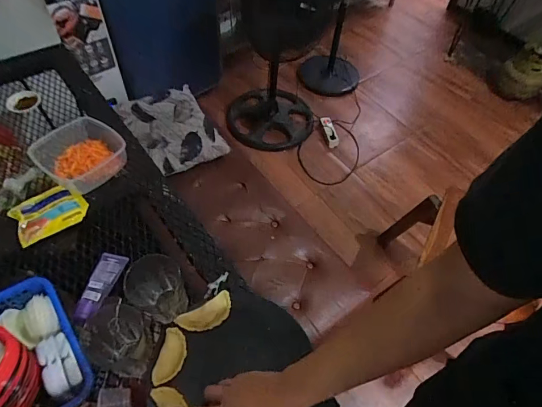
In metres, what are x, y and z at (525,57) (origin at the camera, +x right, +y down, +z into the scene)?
(1.424, -0.817, 2.088)

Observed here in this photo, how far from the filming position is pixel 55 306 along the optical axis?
0.605m

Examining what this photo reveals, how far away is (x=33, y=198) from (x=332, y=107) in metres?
1.533

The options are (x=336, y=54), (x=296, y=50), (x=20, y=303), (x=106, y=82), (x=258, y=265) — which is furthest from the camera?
(x=336, y=54)

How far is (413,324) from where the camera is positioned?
0.432 meters

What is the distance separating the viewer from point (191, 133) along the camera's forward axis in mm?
1246

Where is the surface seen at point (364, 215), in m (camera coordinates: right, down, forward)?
(0.421, 0.055, 1.684)

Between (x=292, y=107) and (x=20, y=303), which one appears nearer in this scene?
(x=20, y=303)

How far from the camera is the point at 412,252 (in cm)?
155.1

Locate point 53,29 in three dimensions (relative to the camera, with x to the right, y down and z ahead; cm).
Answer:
(-80.5, -64.4, 138.1)

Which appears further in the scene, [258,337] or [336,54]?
[336,54]

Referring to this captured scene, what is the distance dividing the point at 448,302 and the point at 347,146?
1.531m

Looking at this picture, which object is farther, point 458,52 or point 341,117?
point 458,52

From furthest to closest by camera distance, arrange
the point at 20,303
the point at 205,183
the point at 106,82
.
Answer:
the point at 106,82 > the point at 205,183 > the point at 20,303

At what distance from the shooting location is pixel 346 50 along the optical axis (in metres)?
2.158

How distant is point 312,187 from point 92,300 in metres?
1.249

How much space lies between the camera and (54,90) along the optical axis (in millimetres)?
1007

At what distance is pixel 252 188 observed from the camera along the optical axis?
4.067 feet

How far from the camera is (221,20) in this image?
7.159ft

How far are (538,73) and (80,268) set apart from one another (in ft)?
7.937

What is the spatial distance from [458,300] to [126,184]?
2.242ft

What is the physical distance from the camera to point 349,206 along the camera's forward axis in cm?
168.6

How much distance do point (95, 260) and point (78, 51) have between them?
109.5cm
